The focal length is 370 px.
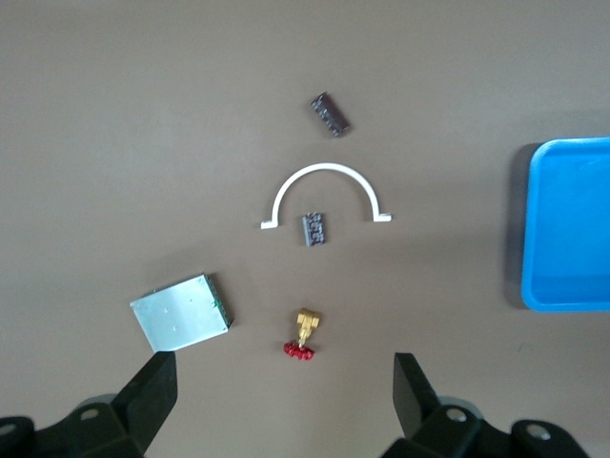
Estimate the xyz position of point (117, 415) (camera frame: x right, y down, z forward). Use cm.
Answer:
(-5.8, 5.6, 11.2)

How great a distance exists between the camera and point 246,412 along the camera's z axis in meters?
0.649

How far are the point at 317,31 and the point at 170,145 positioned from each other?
0.918 ft

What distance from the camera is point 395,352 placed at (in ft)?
2.042

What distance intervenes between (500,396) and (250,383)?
43.4 cm

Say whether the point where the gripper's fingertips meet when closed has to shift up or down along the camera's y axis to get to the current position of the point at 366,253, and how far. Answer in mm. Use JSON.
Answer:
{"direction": "up", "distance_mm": 30}

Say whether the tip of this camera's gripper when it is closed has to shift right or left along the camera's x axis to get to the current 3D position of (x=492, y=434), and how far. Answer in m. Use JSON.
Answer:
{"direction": "right", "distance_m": 0.062}

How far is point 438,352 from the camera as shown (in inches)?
24.45

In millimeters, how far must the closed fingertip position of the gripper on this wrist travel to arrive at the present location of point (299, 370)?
500

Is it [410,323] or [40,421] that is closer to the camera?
[410,323]

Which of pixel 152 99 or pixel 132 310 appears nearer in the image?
pixel 152 99

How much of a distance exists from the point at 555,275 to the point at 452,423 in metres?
0.606

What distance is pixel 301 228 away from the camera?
59.0 centimetres

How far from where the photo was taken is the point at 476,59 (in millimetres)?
538

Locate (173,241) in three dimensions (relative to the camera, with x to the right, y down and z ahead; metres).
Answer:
(-0.217, 0.014, 0.598)

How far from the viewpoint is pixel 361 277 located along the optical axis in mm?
601

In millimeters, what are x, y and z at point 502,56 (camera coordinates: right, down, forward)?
(285, -258, 536)

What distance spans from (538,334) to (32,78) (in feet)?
2.956

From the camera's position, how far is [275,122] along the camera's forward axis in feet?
1.843

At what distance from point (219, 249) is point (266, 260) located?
7.7cm

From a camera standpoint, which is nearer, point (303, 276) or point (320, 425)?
point (303, 276)

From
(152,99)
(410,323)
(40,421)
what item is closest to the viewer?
(152,99)

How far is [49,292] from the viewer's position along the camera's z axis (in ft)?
2.029

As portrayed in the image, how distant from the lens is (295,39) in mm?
540

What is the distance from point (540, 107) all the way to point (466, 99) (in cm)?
11.2

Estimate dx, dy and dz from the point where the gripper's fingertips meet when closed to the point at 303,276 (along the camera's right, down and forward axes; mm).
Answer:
(3, 8, 439)

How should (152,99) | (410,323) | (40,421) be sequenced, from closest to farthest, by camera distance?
(152,99)
(410,323)
(40,421)
